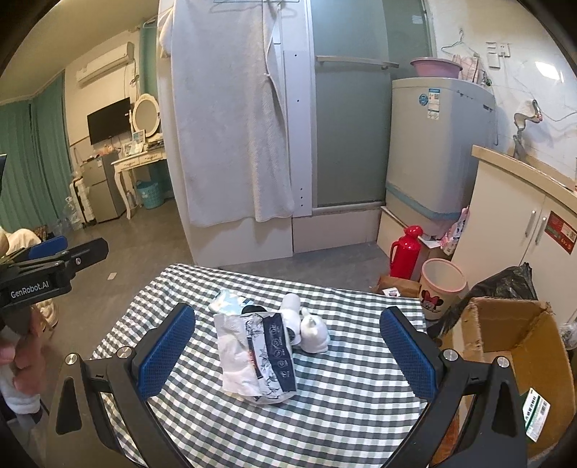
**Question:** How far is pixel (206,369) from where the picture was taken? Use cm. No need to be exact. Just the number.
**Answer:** 28

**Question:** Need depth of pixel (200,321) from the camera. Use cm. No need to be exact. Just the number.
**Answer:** 37

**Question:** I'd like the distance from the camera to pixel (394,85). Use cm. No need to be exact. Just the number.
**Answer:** 87

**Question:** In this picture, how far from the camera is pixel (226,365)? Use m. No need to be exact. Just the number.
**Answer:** 0.24

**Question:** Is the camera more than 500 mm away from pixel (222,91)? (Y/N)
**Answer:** Y

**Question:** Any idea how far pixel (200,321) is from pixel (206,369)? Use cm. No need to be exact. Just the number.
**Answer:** 10

